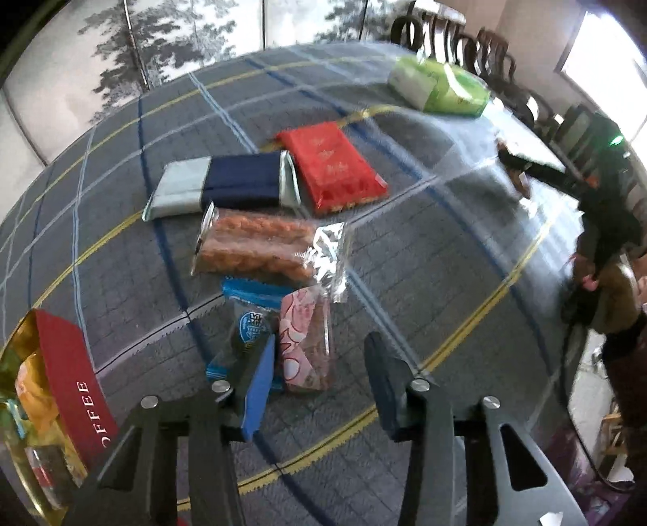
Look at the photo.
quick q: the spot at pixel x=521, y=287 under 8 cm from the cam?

no

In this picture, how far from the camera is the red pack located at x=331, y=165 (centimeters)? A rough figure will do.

18 cm.

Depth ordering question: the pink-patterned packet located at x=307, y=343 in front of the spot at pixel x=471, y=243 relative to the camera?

yes

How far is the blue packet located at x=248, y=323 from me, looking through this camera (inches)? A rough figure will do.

Maybe 5 in.

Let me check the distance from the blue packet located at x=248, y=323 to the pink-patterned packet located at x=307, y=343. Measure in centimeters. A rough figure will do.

That's roughly 3 cm.

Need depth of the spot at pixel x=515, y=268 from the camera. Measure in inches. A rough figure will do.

Depth: 7 in.

